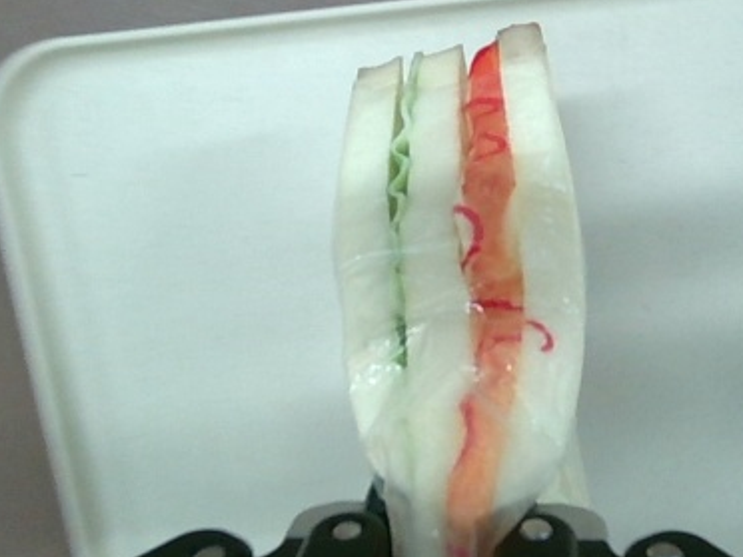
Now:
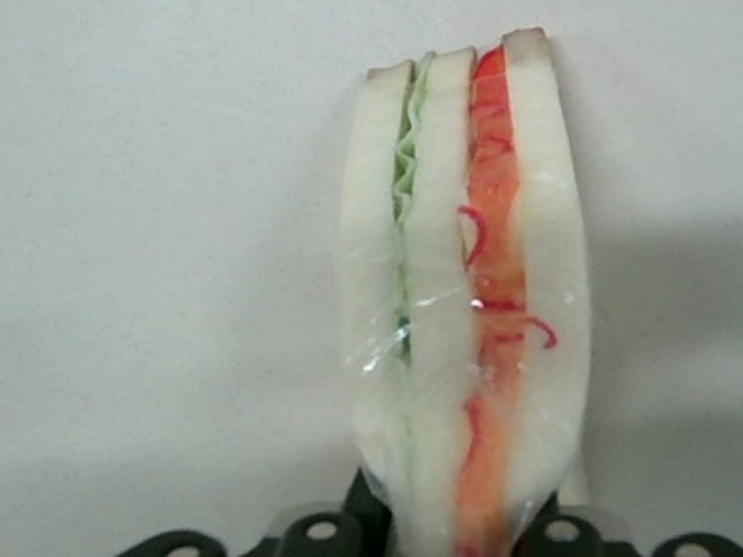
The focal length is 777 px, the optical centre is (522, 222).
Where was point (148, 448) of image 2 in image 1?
[339, 410]
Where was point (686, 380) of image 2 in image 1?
[704, 350]
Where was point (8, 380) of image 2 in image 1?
[241, 367]
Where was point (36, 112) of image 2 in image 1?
[263, 182]
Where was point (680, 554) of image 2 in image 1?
on the gripper
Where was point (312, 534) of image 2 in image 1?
on the gripper
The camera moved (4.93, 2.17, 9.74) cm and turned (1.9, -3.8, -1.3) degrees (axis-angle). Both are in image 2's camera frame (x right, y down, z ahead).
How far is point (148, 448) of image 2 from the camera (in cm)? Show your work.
Same point in image 1: (339, 410)
Lens distortion: small
Corrected for the turn = (339, 410) rotated by (-1.9, 3.8, 1.3) degrees = (387, 431)
Disparity in x = 387 − 148 = 239 px
Pixels from centre = 387 − 522 = -135 px
Depth = (focal length × move right − pixels from centre × move ahead) ÷ disparity = (777 × 4.93 − (-135) × 9.74) ÷ 239 = (3830.61 − (-1314.9)) ÷ 239 = 5145.51 ÷ 239 = 21.5 cm
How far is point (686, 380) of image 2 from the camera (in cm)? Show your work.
Same point in image 1: (704, 350)
Lens distortion: small
Corrected for the turn = (704, 350) rotated by (-1.9, 3.8, 1.3) degrees = (757, 384)
Disparity in x = 757 − 686 = 71 px
Pixels from centre = 757 − 522 = 235 px
Depth = (focal length × move right − pixels from centre × move ahead) ÷ disparity = (777 × 4.93 − 235 × 9.74) ÷ 71 = (3830.61 − 2288.9) ÷ 71 = 1541.71 ÷ 71 = 21.7 cm
